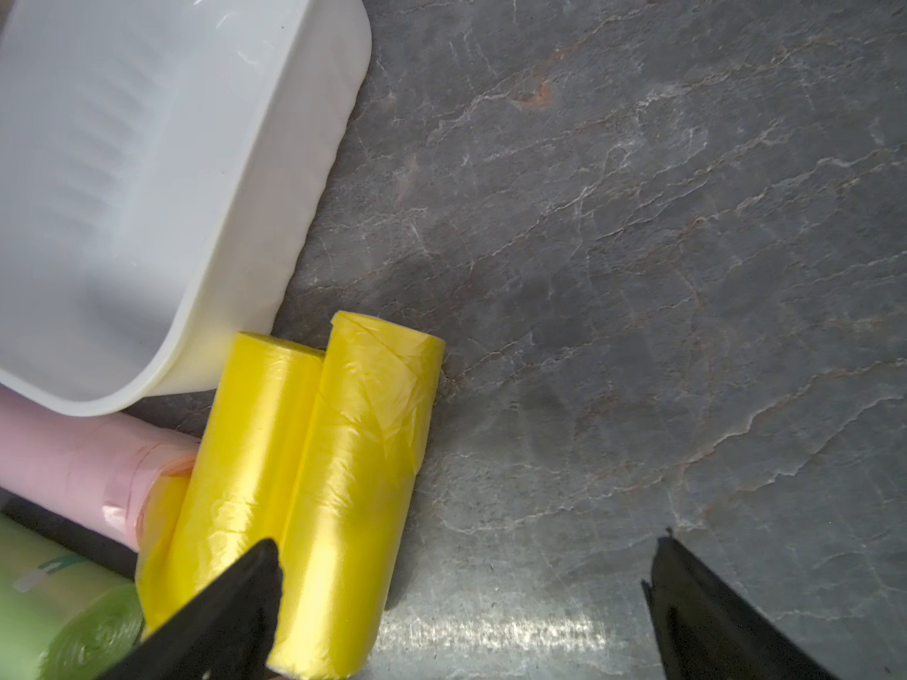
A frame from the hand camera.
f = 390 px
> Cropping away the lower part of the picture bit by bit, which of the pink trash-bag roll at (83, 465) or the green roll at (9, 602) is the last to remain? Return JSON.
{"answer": "the pink trash-bag roll"}
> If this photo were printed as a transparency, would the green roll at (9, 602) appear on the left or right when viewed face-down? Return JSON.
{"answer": "right"}
